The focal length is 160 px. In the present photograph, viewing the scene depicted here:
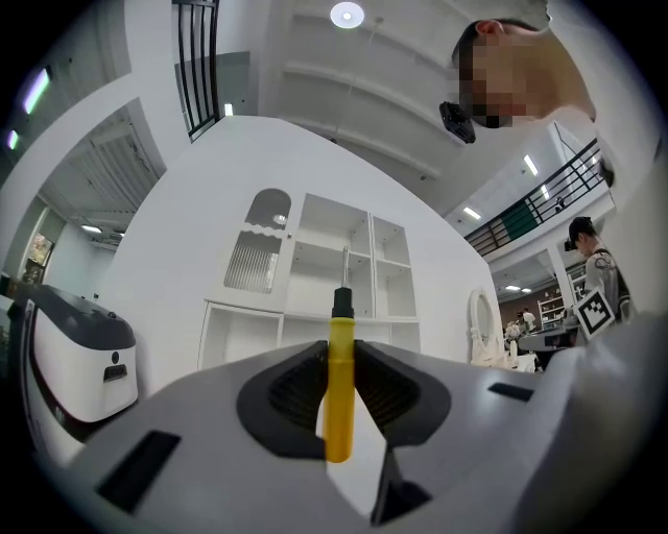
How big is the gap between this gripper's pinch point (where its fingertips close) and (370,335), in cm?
91.2

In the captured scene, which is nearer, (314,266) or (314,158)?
(314,266)

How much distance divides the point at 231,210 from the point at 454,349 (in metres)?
2.037

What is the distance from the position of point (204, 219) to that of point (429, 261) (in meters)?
1.803

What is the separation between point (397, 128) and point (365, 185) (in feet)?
13.164

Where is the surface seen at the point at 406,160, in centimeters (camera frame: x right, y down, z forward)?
(214.6, -331.4, 419.0)

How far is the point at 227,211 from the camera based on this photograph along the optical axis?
35.85 inches

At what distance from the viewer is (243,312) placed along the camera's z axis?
1.636 ft

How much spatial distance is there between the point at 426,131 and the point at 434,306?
17.018 feet

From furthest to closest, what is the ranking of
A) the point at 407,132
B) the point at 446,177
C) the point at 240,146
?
the point at 446,177 > the point at 407,132 > the point at 240,146

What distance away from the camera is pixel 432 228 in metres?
1.554

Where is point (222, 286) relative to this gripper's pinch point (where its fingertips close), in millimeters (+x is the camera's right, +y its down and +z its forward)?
(-425, 23, 384)

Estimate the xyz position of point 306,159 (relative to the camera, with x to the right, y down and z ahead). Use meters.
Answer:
(-0.312, -1.042, 1.357)

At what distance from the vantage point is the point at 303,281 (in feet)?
2.843

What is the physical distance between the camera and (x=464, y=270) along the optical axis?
150.1cm

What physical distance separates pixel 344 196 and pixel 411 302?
3.239ft

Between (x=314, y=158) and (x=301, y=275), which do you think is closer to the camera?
(x=301, y=275)

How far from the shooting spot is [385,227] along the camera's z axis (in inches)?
40.65

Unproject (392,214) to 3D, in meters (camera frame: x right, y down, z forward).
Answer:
(0.514, -0.479, 1.398)

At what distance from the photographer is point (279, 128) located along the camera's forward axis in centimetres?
149.3

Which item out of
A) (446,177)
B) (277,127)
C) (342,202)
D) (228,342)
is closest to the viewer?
(228,342)

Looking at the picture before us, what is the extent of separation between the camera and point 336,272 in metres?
0.958

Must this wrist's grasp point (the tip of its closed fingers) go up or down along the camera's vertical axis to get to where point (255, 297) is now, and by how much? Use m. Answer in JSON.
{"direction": "down", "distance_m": 0.064}

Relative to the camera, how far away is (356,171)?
1510 millimetres

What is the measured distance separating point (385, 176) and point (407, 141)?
3.764m

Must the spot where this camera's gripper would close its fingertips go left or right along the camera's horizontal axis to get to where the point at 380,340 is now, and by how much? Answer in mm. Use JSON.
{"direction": "right", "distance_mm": 259}

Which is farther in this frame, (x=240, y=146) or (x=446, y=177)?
(x=446, y=177)
